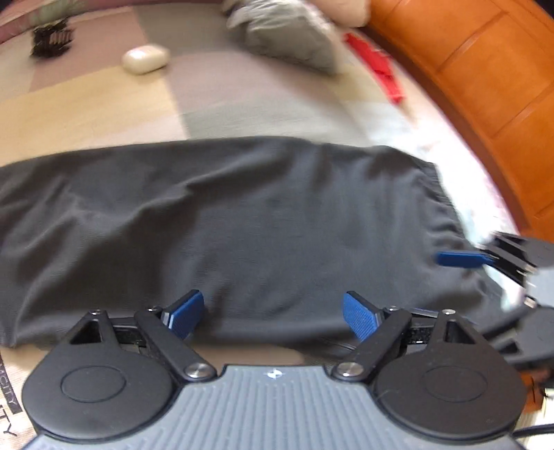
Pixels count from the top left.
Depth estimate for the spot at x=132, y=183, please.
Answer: It's about 16.7 centimetres away.
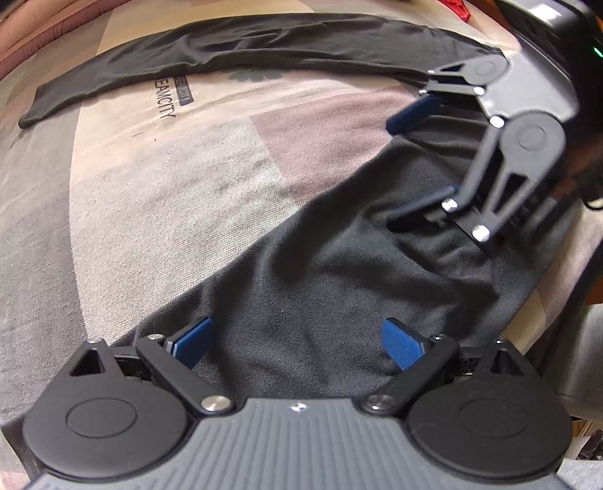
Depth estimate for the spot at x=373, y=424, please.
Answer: It's about 5.3 centimetres away.
